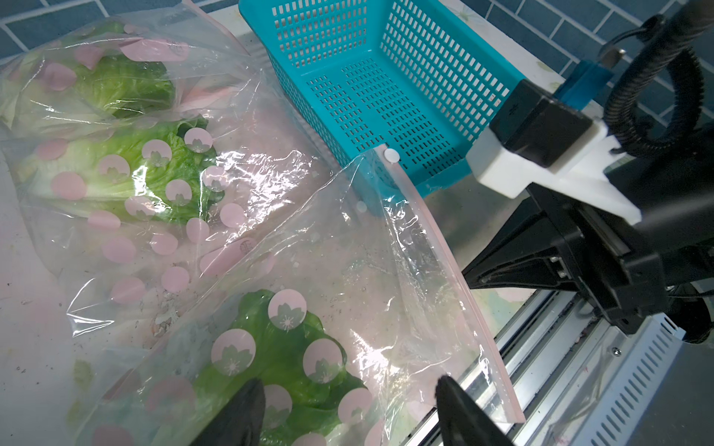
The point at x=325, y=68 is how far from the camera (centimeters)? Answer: Around 42.0 cm.
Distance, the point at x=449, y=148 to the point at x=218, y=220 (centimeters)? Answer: Just about 34.2 cm.
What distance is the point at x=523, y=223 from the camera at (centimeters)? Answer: About 18.4 cm.
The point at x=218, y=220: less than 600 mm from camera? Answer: Yes
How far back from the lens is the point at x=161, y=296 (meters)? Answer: 0.272 m, roughly.
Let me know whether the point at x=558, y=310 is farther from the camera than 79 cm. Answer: No
